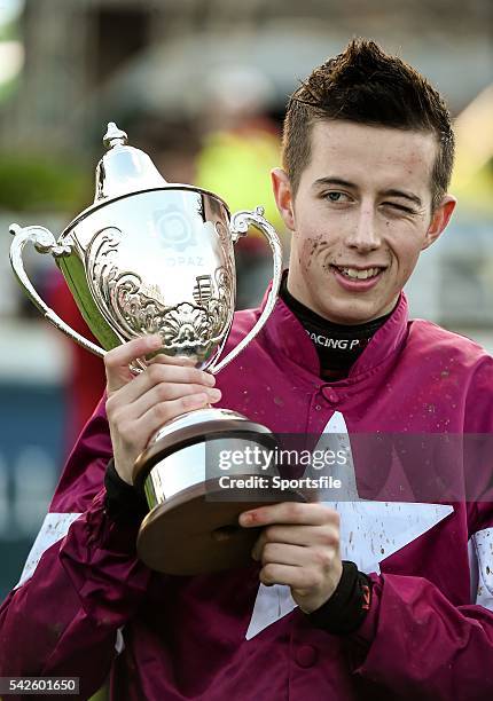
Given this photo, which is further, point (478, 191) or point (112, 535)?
point (478, 191)

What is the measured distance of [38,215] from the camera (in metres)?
16.4

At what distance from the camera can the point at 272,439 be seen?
4.22 meters

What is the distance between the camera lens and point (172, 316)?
4.63 m

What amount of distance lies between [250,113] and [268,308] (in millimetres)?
14305

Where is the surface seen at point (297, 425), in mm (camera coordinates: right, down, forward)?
(81, 119, 4781)

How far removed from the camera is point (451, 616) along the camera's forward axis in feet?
14.6

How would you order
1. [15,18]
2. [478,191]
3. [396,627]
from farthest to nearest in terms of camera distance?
[15,18] → [478,191] → [396,627]

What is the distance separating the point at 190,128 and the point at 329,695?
5.99 m

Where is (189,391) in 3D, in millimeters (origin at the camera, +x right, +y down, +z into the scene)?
(-81, 58, 4316)

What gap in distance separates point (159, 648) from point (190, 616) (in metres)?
0.07

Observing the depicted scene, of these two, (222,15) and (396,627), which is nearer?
(396,627)

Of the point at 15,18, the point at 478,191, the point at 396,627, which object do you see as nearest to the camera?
the point at 396,627

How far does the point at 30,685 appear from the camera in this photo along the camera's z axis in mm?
4699

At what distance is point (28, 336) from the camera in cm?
1451

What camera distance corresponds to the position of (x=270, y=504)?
414cm

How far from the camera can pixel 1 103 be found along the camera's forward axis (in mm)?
37406

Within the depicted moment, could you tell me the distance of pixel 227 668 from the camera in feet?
14.9

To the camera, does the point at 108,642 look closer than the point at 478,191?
Yes

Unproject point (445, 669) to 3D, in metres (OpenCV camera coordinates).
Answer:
(0.29, 0.46, 4.40)

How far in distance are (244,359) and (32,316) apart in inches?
421

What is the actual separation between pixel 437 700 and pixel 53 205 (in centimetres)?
1690

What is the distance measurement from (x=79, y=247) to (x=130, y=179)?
14 centimetres
